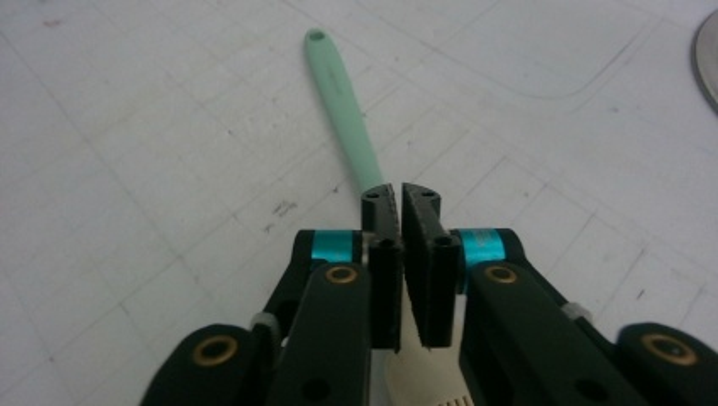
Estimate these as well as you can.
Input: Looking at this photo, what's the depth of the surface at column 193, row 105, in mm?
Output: 171
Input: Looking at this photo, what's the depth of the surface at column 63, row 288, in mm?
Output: 129
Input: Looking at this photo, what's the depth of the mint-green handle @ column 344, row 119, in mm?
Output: 162
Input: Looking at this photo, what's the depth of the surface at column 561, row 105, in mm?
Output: 164
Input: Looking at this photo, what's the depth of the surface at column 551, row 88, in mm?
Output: 169
